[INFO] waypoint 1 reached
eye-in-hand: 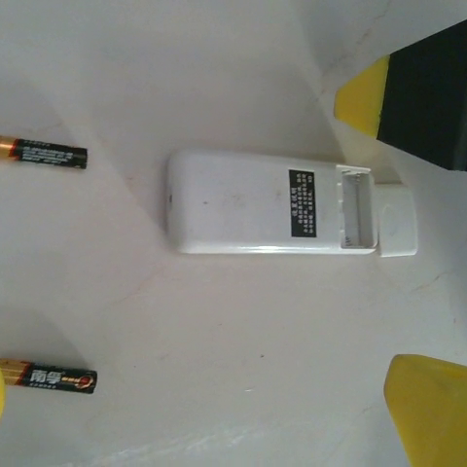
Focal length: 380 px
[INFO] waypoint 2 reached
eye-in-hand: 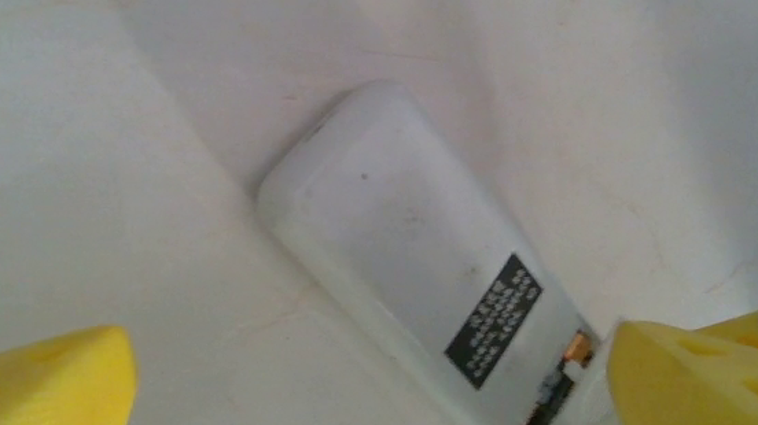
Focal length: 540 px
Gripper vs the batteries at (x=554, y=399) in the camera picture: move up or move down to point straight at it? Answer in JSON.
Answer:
{"result": "down"}
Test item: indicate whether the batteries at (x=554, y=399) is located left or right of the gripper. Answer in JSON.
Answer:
{"result": "right"}
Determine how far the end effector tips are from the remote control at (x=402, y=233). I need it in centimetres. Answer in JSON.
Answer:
{"result_cm": 5}
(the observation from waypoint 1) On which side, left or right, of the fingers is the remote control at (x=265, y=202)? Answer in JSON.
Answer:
{"result": "right"}
